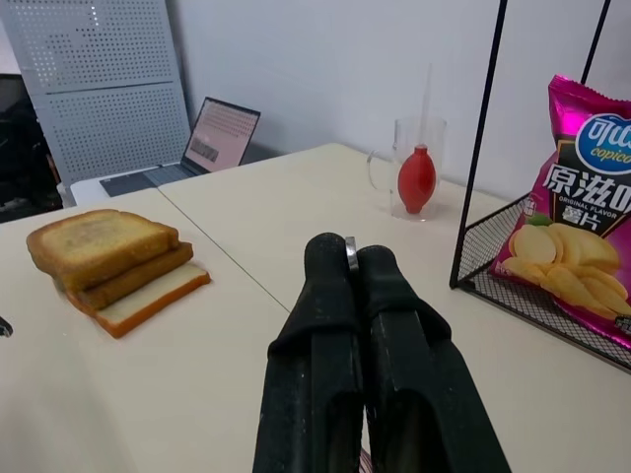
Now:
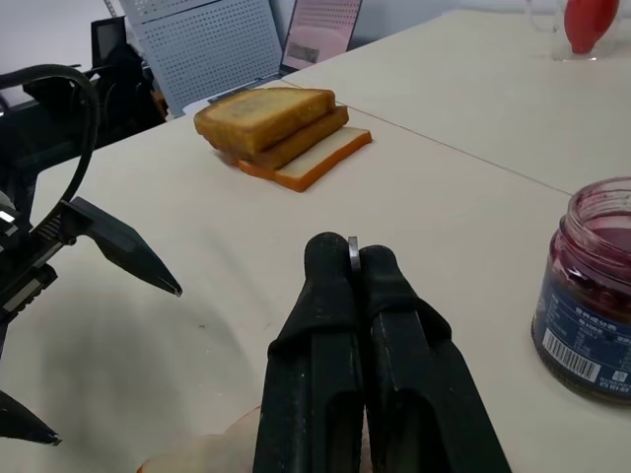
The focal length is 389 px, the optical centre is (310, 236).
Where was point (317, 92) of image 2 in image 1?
[161, 228]
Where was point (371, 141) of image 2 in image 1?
[209, 282]
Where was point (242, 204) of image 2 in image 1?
[48, 348]
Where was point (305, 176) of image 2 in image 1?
[123, 323]
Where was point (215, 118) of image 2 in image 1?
[46, 245]
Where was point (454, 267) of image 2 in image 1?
[223, 461]
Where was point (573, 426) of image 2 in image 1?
out of view
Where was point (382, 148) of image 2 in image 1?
[215, 292]
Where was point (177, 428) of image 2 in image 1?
out of view
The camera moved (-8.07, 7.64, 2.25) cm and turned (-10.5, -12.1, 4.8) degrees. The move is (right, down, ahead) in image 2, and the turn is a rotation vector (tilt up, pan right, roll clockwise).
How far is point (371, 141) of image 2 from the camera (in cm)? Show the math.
Match in image 1: (209, 282)
Lens distortion: small
With the camera's turn undone = (209, 282) rotated by (10.5, 12.1, -4.8) degrees = (295, 215)
Shift in x = 295 - 371 = -76 px
Pixels from centre = 295 - 310 = -15 px
Depth = (focal length * move right - pixels from centre * move ahead) / shift = (389 * (-8.07) - (-15) * 2.25) / (-76) = (-3139.23 - (-33.75)) / (-76) = -3105.48 / (-76) = 40.9 cm
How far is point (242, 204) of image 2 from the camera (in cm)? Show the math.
Match in image 1: (48, 348)
Lens distortion: small
With the camera's turn undone = (48, 348) rotated by (10.5, 12.1, -4.8) degrees = (167, 282)
Shift in y = 282 - 204 = 78 px
Pixels from centre = 282 - 236 = 46 px
Depth = (focal length * move down - pixels from centre * move ahead) / shift = (389 * 7.64 - 46 * 2.25) / 78 = (2971.96 - 103.5) / 78 = 2868.46 / 78 = 36.8 cm
